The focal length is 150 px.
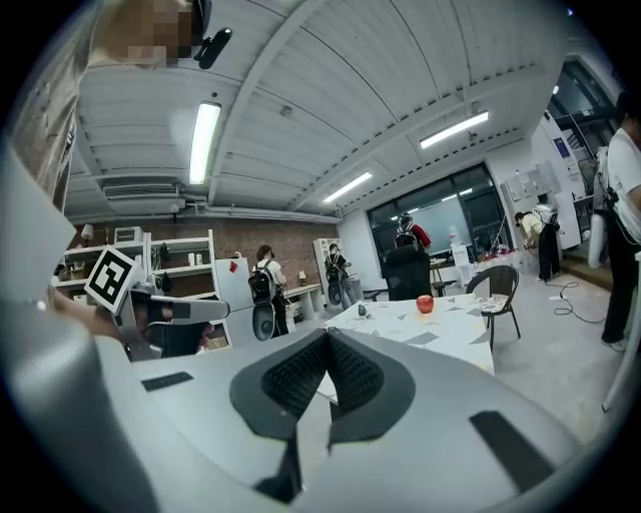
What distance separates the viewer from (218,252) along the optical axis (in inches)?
103.93

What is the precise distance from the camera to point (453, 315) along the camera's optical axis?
18.17 inches

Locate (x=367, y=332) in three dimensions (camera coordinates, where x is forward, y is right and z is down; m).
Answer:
(0.566, 0.174, 0.317)

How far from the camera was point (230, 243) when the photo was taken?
2.847 meters

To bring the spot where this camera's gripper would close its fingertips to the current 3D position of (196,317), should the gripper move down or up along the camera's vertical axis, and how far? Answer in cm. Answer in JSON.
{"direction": "down", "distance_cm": 2.3}

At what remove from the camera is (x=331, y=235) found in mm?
4958

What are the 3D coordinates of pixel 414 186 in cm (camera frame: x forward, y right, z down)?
(352.8, 240.6, -181.2)

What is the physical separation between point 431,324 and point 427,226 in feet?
12.949

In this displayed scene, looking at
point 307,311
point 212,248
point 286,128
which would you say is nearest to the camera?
point 286,128

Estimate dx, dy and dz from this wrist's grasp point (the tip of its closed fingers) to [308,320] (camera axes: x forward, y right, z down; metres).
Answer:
(3.134, -0.340, 1.429)

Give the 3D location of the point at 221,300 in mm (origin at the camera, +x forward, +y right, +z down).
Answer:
(2005, -1565, 699)

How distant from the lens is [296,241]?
399.3cm

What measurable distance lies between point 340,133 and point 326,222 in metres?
3.085

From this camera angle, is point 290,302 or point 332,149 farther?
point 290,302

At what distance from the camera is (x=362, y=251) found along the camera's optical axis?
4.686 m

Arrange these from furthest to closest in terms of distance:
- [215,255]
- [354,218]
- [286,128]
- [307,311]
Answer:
[354,218] → [307,311] → [215,255] → [286,128]

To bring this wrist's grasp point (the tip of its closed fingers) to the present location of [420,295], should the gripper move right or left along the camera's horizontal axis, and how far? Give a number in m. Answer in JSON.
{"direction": "right", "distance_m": 0.925}

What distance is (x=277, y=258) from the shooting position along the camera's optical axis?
352.7 cm

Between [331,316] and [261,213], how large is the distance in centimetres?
270.8

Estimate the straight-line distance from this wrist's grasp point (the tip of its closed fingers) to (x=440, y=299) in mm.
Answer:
834

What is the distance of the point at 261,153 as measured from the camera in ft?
6.438

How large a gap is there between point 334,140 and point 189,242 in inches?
109.11

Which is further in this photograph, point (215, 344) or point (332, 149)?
point (332, 149)

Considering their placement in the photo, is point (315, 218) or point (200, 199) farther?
point (315, 218)

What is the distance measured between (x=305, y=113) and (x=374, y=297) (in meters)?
2.229

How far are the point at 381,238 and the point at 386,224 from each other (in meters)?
0.457

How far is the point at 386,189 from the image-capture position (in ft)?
12.621
